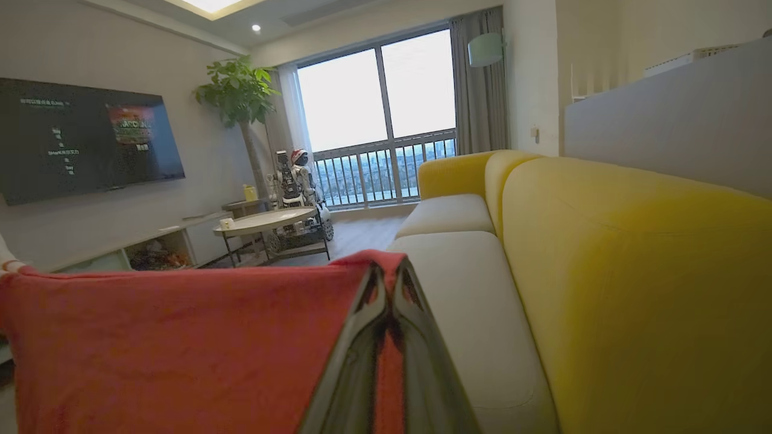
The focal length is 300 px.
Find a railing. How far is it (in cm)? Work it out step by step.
Location: (368, 172)
Edges: (383, 141), (393, 201)
Size in the image = sqrt((393 - 383)**2 + (201 - 141)**2) = 61 px
Actual size ~ 81.4 cm
Distance from the camera = focal length * actual size / size in the image = 300 * 81.4 / 61 = 400.3 cm
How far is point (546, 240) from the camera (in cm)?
64.9
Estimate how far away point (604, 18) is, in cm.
128.8
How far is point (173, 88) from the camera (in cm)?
268.6
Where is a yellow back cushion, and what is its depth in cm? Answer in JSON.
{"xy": [639, 246], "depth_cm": 37.8}
